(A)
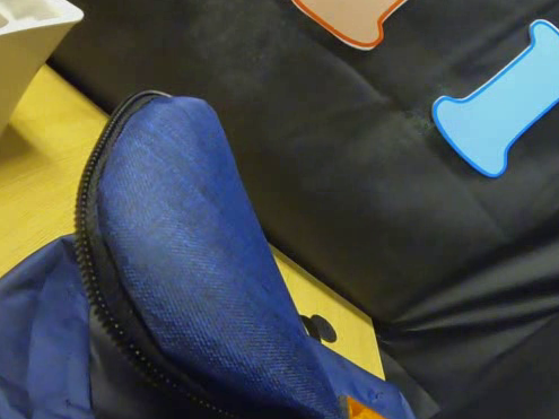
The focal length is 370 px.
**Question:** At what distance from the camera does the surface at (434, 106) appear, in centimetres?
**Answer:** 39.6

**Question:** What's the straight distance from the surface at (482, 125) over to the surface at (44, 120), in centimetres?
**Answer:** 57.4

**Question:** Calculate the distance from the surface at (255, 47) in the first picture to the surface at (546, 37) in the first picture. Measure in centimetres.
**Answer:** 37.9

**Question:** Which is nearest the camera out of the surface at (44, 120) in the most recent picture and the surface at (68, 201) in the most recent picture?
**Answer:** surface at (68, 201) in the most recent picture

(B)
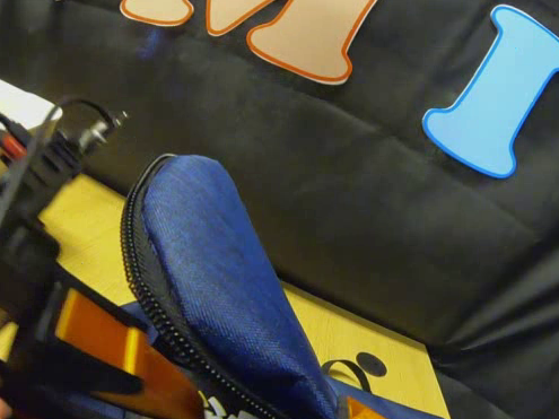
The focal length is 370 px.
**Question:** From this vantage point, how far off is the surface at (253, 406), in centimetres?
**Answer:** 9.3

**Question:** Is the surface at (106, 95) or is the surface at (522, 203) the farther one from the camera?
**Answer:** surface at (106, 95)

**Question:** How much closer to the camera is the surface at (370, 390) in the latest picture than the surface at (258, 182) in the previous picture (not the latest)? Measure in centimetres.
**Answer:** 12.9

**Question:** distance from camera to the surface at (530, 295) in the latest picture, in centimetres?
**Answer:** 43.5

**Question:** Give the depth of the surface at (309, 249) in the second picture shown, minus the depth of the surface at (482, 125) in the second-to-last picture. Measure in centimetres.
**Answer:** 10.0

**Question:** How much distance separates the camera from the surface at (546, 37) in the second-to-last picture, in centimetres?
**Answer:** 32.6

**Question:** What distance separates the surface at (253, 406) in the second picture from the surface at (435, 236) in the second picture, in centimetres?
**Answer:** 41.2

